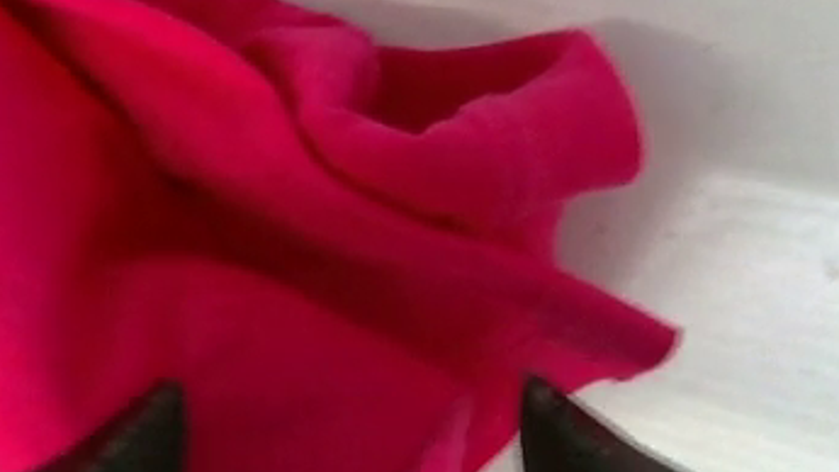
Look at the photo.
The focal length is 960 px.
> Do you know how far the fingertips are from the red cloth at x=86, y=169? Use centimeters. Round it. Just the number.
6
